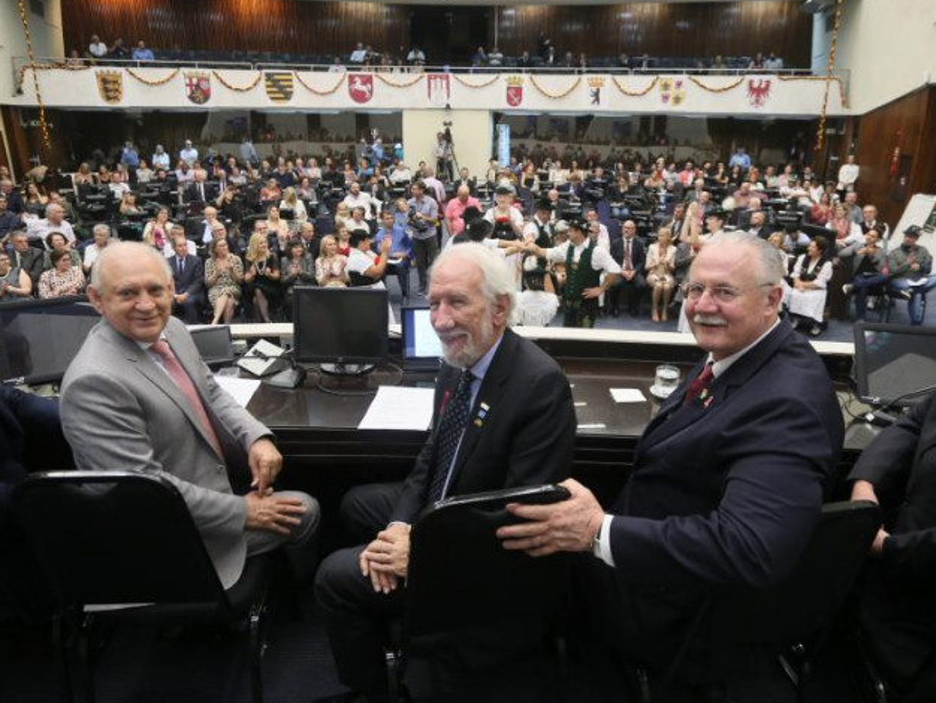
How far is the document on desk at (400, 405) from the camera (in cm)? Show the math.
Opposite edges: (366, 408), (433, 410)
Actual size ≈ 26.1 cm
Size in pixels = sqrt((433 - 366)^2 + (410 - 408)^2) = 67 px
Focal length ≈ 680 px
Depth = focal length * actual size / size in pixels = 680 * 26.1 / 67 = 264.9 cm
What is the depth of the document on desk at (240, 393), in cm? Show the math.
Opposite edges: (215, 377), (261, 383)
Actual size ≈ 19.5 cm
Size in pixels = sqrt((261 - 215)^2 + (383 - 377)^2) = 46 px
Depth = focal length * actual size / size in pixels = 680 * 19.5 / 46 = 288.3 cm
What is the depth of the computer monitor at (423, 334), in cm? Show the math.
Opposite edges: (420, 306), (422, 370)
Actual size ≈ 29.1 cm
Size in pixels = sqrt((422 - 420)^2 + (370 - 306)^2) = 64 px
Depth = focal length * actual size / size in pixels = 680 * 29.1 / 64 = 309.2 cm
